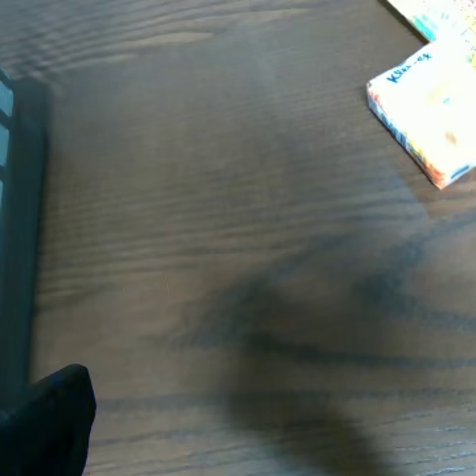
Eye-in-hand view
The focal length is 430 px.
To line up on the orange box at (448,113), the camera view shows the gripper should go up.
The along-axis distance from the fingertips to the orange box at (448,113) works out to 166 mm.
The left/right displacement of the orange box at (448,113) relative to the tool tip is 84 mm to the right.
